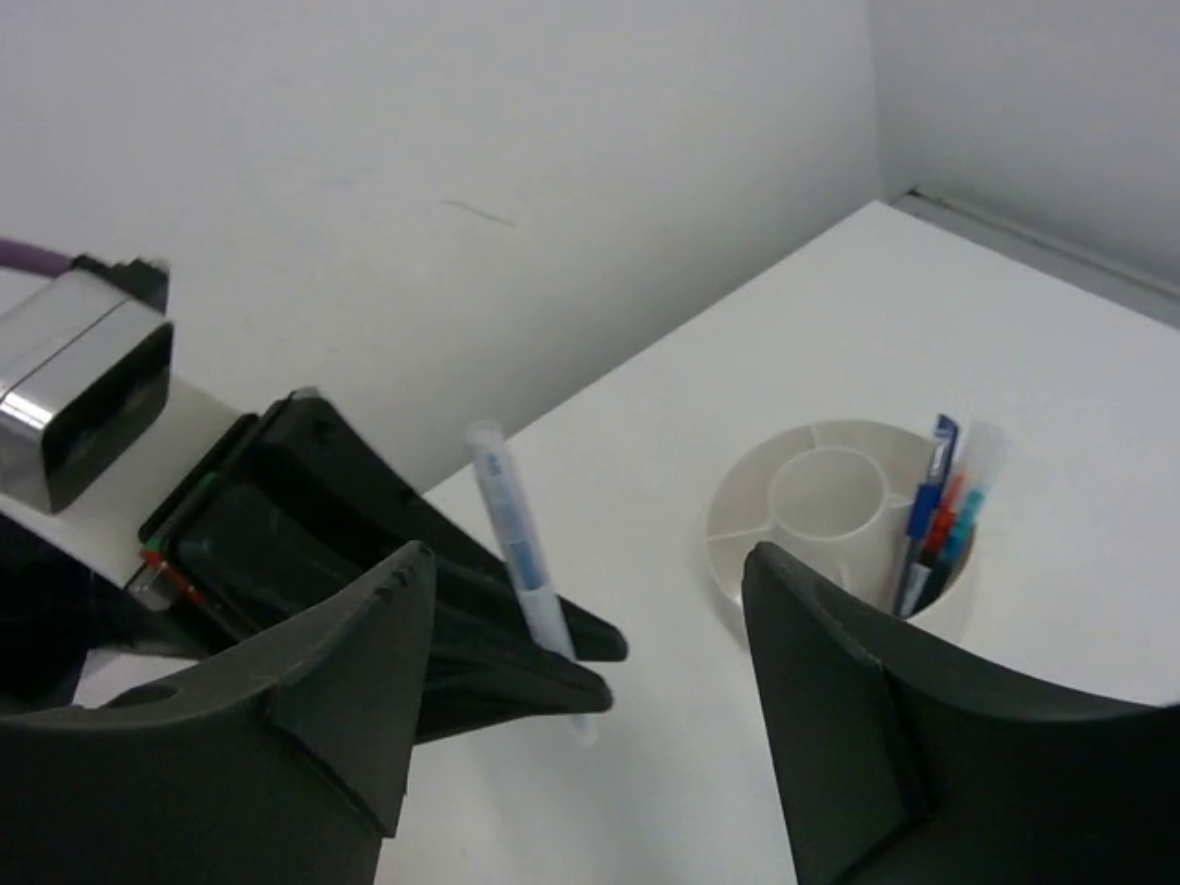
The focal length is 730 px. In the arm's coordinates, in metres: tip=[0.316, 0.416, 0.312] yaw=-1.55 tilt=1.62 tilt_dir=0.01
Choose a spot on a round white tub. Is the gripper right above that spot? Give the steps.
Round white tub: pixel (738, 507)
Going straight down, the gripper lands: below the picture
Offset right in the picture: about 0.009 m
Offset up in the picture: about 0.193 m
Picture right, in the arm's axes = (cos(yaw), sin(yaw)) = (cos(-1.55), sin(-1.55)) = (0.021, -1.000)
Picture up, in the arm's axes = (-sin(yaw), cos(yaw)) = (1.000, 0.021)
Move = offset right * picture right + offset up * picture up = 0.009 * (0.021, -1.000) + 0.193 * (1.000, 0.021) = (0.193, -0.005) m
New position = tip + move = (0.316, 0.416) + (0.193, -0.005) = (0.509, 0.411) m
Length of the move = sqrt(0.193^2 + (-0.005)^2) = 0.193 m
Lined up (within 0.02 m)? 0.193 >= 0.02, so no
